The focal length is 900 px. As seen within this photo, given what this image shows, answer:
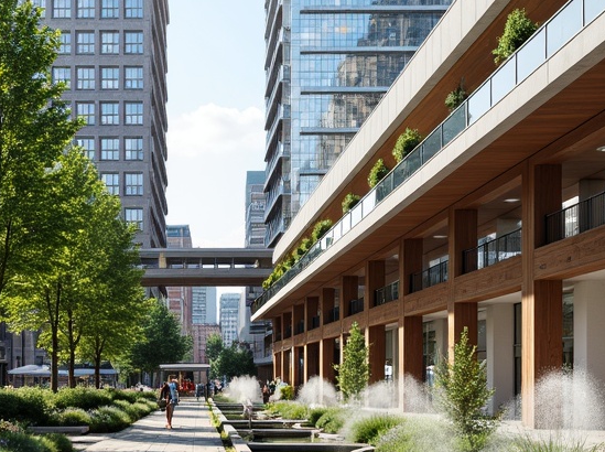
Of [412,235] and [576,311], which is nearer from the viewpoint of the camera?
[576,311]

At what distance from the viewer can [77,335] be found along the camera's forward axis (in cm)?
4609

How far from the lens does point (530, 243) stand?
26363mm

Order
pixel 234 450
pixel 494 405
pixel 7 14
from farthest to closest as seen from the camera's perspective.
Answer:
1. pixel 494 405
2. pixel 7 14
3. pixel 234 450

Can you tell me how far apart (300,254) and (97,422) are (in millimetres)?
33296

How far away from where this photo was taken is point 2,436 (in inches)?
709

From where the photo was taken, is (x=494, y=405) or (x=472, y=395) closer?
(x=472, y=395)

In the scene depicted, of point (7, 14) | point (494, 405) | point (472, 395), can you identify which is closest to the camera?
point (472, 395)

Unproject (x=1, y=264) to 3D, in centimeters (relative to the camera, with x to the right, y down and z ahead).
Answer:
(-905, 115, 2651)

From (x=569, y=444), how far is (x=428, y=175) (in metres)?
14.9

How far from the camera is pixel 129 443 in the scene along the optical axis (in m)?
25.4

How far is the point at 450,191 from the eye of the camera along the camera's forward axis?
31320mm

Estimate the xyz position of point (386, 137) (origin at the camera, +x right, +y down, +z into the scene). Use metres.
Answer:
(3.70, -3.98, 41.02)

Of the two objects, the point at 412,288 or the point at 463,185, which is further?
the point at 412,288

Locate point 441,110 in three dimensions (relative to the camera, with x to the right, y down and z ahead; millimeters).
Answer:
(5598, -4700, 37486)

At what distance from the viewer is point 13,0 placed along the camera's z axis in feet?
87.0

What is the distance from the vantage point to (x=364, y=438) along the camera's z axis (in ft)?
77.3

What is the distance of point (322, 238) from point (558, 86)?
1146 inches

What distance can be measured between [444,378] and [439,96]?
60.4 ft

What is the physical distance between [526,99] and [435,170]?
718cm

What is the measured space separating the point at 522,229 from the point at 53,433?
14.4 meters

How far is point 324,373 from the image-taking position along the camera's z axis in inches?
2349

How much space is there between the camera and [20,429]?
65.1 feet
